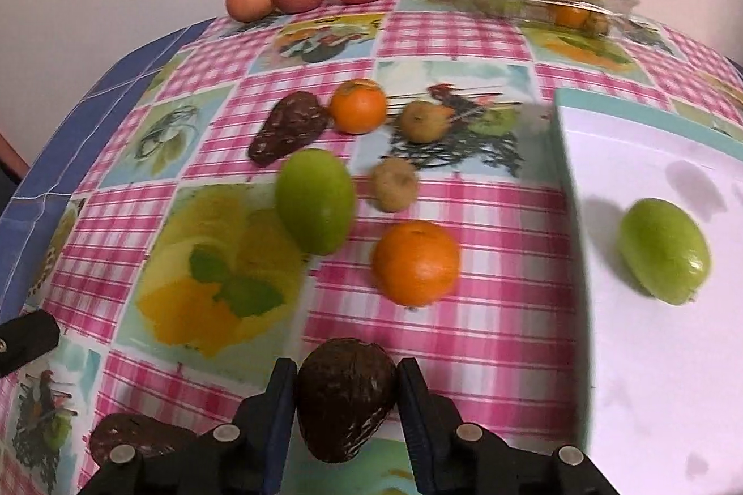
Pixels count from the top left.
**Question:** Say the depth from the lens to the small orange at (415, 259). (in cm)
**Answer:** ~12.6cm

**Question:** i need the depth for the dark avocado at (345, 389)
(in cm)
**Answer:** ~10.3cm

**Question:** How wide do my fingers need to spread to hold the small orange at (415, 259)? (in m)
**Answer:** ~0.034m

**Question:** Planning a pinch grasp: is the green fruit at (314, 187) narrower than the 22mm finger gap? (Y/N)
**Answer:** N

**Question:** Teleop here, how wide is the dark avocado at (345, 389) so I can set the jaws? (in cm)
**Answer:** ~3.2cm

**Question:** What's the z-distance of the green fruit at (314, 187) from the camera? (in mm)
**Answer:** ~148mm

